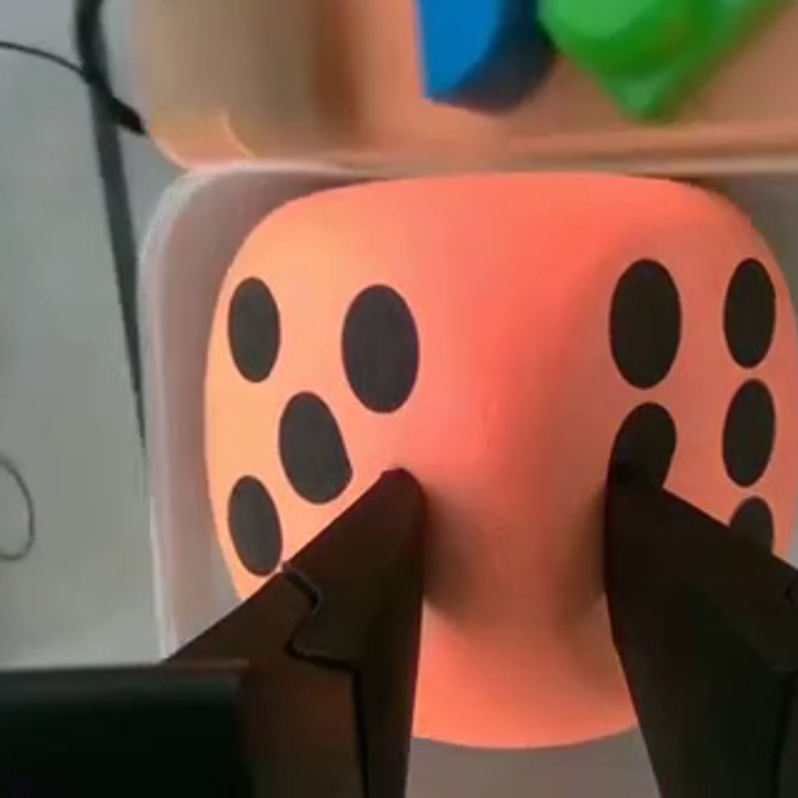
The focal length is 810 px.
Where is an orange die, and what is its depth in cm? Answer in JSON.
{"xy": [506, 333], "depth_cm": 9.2}
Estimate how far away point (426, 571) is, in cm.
10.0
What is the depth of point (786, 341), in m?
0.125
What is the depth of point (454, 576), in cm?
9.8
